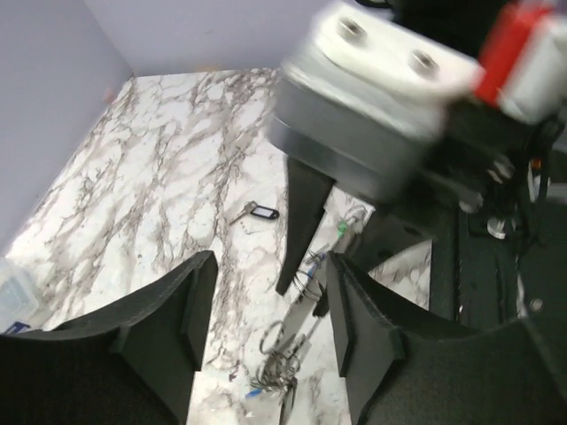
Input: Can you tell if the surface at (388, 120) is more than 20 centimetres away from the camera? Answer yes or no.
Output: No.
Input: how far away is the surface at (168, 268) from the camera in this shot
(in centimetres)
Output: The surface at (168, 268) sits about 50.9 centimetres away.
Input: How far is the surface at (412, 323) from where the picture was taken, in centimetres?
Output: That's 7.4 centimetres.
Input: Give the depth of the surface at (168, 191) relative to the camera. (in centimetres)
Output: It's about 59.8 centimetres away.
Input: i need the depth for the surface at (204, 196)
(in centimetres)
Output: The camera is 57.1 centimetres from the surface at (204, 196).
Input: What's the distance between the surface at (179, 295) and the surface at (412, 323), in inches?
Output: Roughly 2.5 inches.
